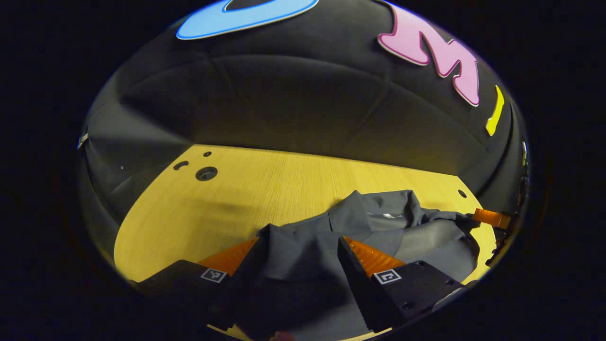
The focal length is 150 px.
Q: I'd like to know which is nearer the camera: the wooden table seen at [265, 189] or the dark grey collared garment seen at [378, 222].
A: the dark grey collared garment
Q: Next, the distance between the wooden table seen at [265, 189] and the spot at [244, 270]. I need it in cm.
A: around 22.3 centimeters
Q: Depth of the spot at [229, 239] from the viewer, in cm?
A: around 20.0 centimeters
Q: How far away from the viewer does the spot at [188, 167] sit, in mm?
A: around 312 millimeters
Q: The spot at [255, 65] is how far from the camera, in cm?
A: around 17.8 centimeters
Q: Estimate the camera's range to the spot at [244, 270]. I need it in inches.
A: around 3.1 inches
